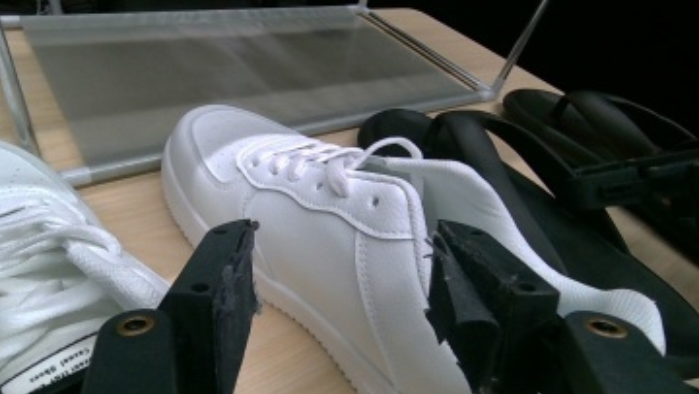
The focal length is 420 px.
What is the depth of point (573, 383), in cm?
6.4
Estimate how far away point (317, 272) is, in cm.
18.7
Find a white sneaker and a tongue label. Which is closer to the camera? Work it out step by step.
White sneaker: at (332, 200), depth ~ 17.6 cm
Tongue label: at (70, 360), depth ~ 13.7 cm
Compare the depths: 13.7 < 17.6
Closer: tongue label
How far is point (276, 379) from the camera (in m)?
0.21
